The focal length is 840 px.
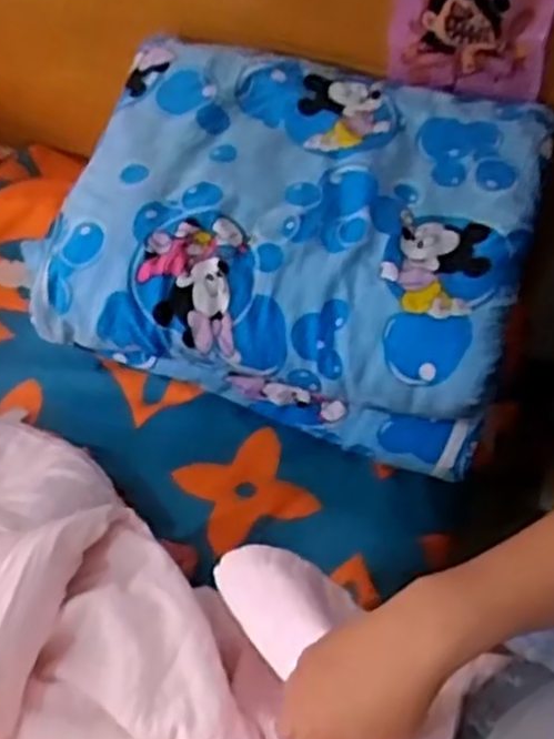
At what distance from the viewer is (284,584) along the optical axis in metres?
0.610

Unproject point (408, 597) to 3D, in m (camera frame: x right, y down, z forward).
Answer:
(0.072, 0.127, 0.466)

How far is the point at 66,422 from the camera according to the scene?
1079 millimetres

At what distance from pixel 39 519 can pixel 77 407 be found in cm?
25.6

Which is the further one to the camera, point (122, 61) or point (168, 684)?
point (122, 61)

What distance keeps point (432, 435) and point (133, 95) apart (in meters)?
0.545

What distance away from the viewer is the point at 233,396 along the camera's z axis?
1.080 metres

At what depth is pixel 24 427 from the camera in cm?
101.0

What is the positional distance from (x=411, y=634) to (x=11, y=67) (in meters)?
1.190

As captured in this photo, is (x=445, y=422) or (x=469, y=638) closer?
(x=469, y=638)

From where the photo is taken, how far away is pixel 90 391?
109.6 centimetres

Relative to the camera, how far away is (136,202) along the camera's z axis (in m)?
0.917

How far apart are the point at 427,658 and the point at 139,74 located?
870 millimetres

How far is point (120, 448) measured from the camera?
3.517 feet

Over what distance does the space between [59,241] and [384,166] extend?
378 millimetres

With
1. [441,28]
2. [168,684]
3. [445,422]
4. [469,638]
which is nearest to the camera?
[469,638]

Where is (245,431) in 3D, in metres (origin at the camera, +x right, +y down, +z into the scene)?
(-0.041, 0.081, 1.096)

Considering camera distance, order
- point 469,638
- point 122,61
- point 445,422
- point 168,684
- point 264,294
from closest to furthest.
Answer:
point 469,638, point 168,684, point 264,294, point 445,422, point 122,61

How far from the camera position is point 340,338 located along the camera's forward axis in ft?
2.906

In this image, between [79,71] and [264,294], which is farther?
[79,71]

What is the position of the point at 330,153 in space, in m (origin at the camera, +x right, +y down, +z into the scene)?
(0.061, -0.249, 0.996)

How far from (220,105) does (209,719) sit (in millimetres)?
717

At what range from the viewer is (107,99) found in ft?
4.509
